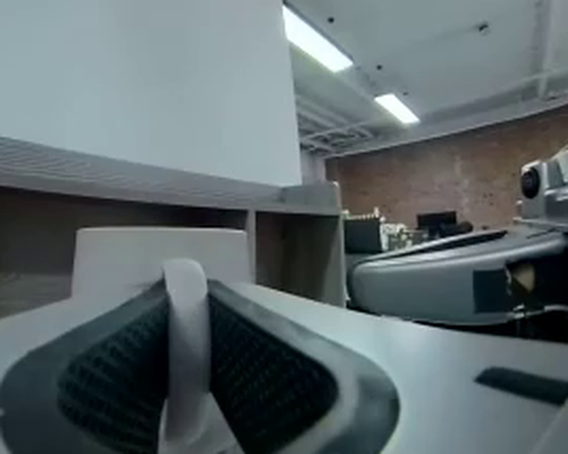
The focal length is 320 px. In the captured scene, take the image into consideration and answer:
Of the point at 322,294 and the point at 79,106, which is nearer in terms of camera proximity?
the point at 79,106

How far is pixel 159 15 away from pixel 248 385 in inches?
21.57

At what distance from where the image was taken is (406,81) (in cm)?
365.5

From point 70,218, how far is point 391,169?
552.3 cm

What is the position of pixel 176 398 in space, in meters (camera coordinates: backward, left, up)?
(-0.119, 0.037, -0.068)

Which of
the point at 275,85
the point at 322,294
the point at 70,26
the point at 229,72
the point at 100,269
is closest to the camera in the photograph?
the point at 100,269

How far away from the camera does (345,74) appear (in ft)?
10.481

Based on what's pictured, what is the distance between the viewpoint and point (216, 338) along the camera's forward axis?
111mm

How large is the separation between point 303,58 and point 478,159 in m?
3.414

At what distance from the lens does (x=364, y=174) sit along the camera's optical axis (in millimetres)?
5593

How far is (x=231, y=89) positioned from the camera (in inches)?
22.50

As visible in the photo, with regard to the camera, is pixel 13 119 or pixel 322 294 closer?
pixel 13 119

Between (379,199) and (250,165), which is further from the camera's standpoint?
(379,199)

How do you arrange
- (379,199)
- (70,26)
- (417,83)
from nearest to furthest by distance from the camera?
(70,26) < (417,83) < (379,199)

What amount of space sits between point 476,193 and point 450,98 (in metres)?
1.477

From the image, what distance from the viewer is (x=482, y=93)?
4.182 m

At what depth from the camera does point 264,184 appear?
62.7 centimetres

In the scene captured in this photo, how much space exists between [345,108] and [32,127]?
453.6 cm

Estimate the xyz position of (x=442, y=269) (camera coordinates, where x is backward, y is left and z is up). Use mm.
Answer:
(-149, -70, -21)

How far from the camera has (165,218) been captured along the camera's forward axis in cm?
44.5

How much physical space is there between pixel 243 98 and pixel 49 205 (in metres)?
0.431

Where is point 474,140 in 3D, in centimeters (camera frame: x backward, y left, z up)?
(-480.5, -299.3, 114.8)

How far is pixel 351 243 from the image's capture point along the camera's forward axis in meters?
2.807
